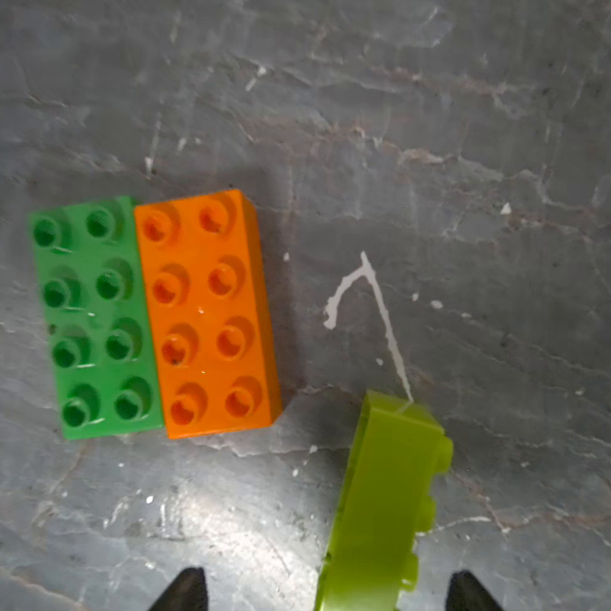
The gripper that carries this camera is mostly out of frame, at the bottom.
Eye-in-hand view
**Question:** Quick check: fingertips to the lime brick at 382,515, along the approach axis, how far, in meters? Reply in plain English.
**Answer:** The fingertips would draw level with the lime brick at 382,515 after a forward move of 0.014 m.

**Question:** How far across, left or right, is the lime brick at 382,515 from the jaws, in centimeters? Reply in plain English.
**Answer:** Lining my fingers up with the lime brick at 382,515 takes a sideways move of 1.2 cm right.

